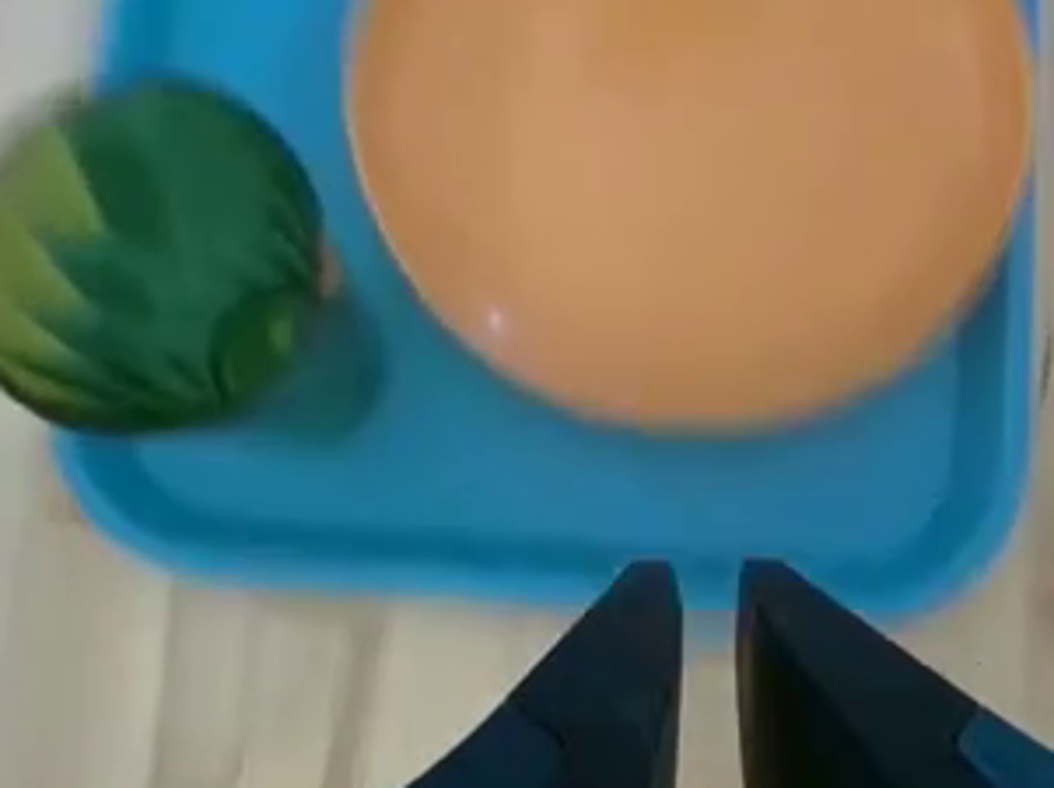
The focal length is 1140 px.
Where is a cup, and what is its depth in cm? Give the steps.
Pixel: (141, 257)
Edges: (164, 433), (171, 76)
Apparent size = √((171 − 164)² + (433 − 76)²) = 357 px
Real size ≈ 9.5 cm
Distance = focal length × real size ÷ apparent size = 1140 × 9.5 ÷ 357 = 30.3 cm
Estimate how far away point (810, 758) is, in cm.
7.8
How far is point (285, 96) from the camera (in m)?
0.466
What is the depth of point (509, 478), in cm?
43.9
